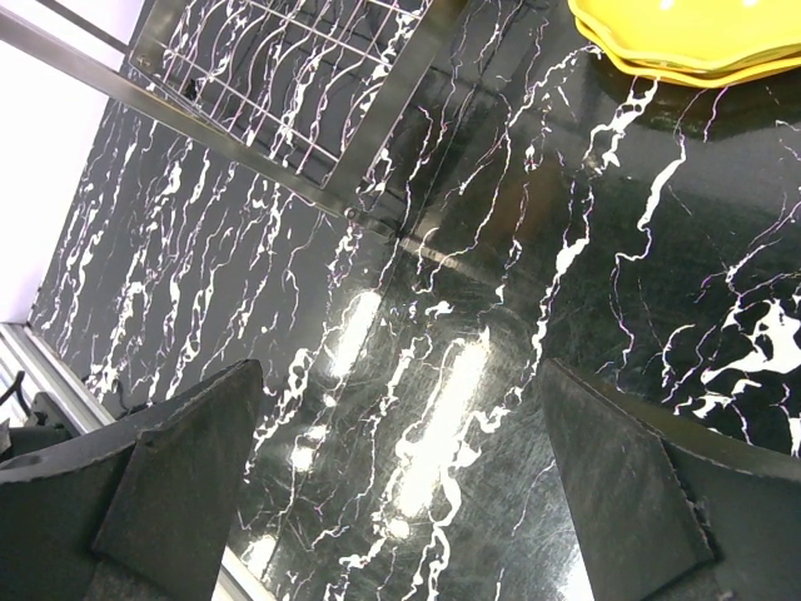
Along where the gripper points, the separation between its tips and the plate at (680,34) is nine inches.
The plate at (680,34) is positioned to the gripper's right.
